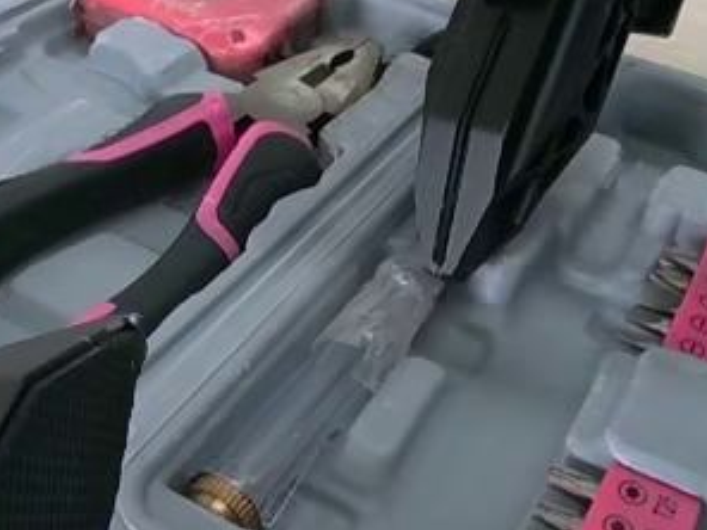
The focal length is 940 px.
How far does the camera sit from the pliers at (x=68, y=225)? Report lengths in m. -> Roughly 0.210 m from the viewpoint.
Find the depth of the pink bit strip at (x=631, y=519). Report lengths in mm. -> Estimated at 152 mm.
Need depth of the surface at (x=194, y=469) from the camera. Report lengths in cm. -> Maybe 16.0 cm.
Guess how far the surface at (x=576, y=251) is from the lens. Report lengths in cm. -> I'd estimate 21.2 cm.
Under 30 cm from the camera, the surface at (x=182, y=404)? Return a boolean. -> True
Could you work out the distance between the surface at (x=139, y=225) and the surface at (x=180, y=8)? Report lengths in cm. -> About 9.1 cm apart.
